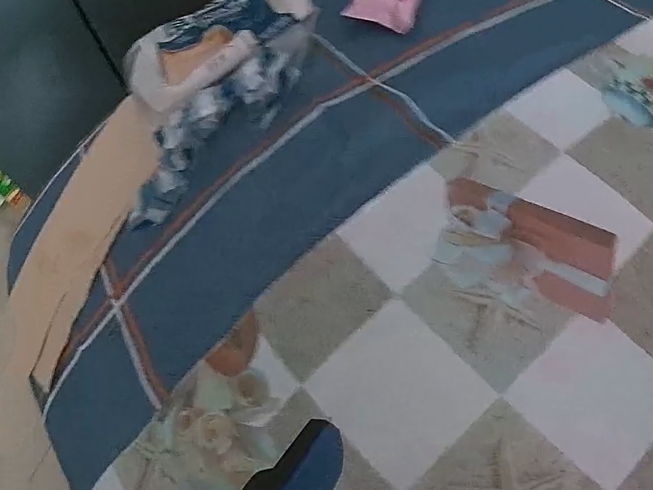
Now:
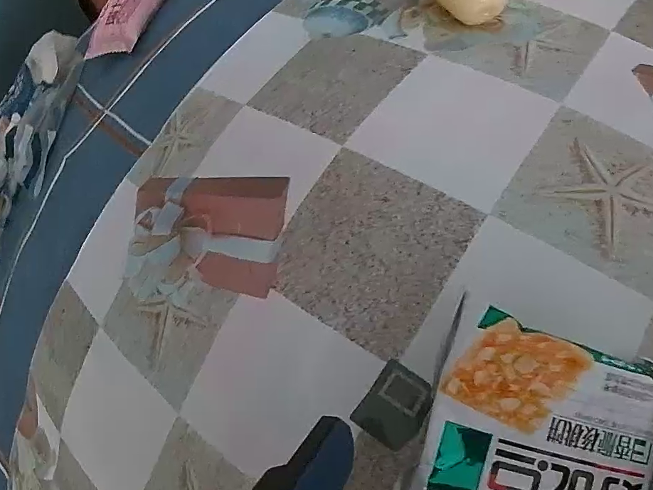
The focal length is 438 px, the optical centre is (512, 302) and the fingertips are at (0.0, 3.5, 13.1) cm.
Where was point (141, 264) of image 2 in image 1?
[459, 254]
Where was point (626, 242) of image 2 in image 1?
out of view
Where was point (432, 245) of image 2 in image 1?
out of view
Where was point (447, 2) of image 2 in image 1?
out of view
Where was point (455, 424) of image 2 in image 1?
out of view
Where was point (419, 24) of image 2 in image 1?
out of view
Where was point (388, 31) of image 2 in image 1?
out of view
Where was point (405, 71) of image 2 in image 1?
out of view
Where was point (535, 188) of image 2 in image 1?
out of view
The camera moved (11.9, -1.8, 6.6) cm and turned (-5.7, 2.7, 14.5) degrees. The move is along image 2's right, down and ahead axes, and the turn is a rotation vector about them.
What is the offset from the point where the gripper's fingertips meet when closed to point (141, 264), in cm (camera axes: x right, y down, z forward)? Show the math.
Match in image 1: (459, 254)
Lens distortion: too large to triangulate
Depth by eye: about 13.8 cm
Right of the camera: about -16.0 cm
Down from the camera: about -1.7 cm
From the fingertips = (right, down, depth) - fingertips = (-16.0, -1.7, 13.8) - (0.0, 3.5, 13.1) = (-16.0, -5.2, 0.7) cm
Is that point where the fingertips would close? no
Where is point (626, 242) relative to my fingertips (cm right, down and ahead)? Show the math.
Match in image 1: out of view, so can't triangulate
Depth by eye: about 15.1 cm
Right of the camera = (x - centre x) * depth / focal length = (626 - 512) * 15.1 / 438 = 3.9 cm
Down from the camera = (y - centre y) * depth / focal length = (242 - 302) * 15.1 / 438 = -2.1 cm
From the fingertips = (right, down, depth) - fingertips = (3.9, -2.1, 15.1) - (0.0, 3.5, 13.1) = (3.9, -5.6, 2.0) cm
Is that point where the fingertips would close? no
